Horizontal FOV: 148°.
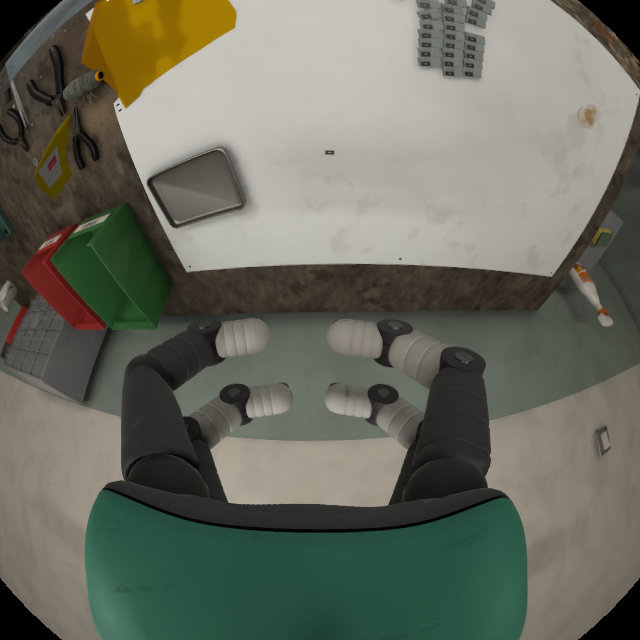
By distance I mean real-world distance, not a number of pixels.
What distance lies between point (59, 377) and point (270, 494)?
1.982ft

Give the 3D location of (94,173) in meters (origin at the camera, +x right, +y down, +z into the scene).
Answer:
(-0.398, -0.258, 0.250)

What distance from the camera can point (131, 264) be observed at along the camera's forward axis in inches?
13.74

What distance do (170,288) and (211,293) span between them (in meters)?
0.10

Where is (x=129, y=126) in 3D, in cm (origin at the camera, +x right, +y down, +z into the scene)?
(-28.3, -28.8, 20.8)

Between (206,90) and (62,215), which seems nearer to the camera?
(206,90)

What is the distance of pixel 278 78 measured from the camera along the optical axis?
0.650 ft

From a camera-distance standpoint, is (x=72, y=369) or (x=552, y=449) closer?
(x=552, y=449)

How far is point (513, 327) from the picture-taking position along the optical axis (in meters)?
0.58

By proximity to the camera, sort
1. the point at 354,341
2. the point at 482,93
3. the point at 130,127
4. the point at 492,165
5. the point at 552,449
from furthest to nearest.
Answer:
the point at 552,449 → the point at 492,165 → the point at 130,127 → the point at 482,93 → the point at 354,341

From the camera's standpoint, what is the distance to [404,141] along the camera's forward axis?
270mm

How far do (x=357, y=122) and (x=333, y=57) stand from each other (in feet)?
0.32

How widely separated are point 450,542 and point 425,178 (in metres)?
0.41

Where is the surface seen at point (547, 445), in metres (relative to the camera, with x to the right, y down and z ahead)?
(0.582, 0.321, 0.383)

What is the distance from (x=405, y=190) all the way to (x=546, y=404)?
65.7cm

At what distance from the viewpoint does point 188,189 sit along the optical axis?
0.32 meters

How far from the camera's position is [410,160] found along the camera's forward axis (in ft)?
0.96

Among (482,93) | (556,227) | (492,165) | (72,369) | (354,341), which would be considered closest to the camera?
(354,341)

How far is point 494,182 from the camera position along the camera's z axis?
0.981 ft

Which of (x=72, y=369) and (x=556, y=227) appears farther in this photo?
(x=72, y=369)

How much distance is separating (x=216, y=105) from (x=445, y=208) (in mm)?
388

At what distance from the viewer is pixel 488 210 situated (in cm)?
34.7

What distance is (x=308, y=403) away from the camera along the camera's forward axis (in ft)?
1.62
